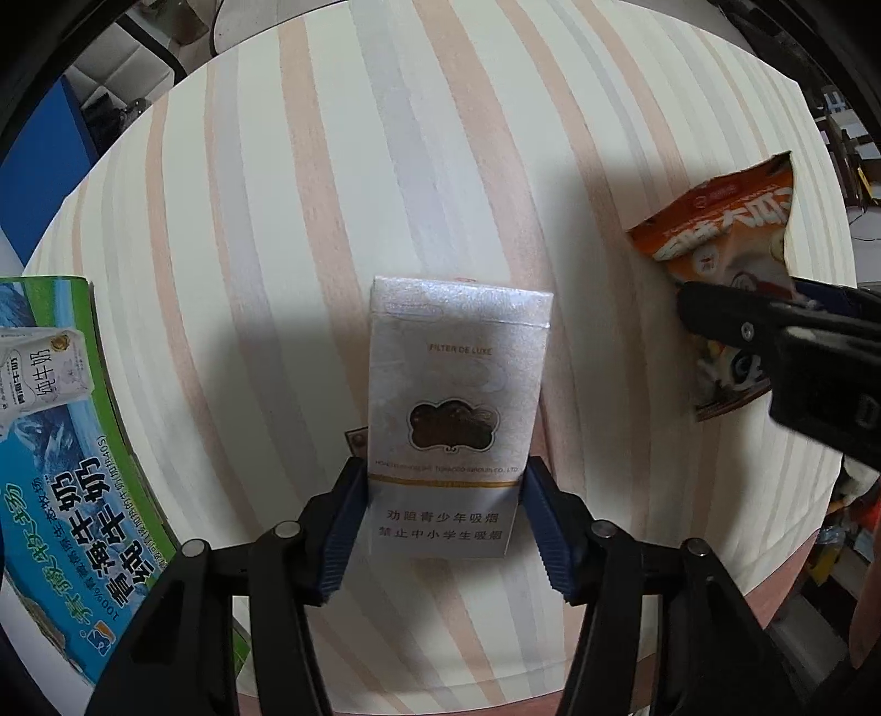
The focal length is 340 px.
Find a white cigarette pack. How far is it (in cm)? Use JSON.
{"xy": [453, 407], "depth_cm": 10.3}
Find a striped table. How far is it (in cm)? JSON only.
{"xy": [330, 193], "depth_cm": 9.0}
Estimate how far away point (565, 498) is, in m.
0.09
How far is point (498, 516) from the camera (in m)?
0.11
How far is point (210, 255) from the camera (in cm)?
9.1
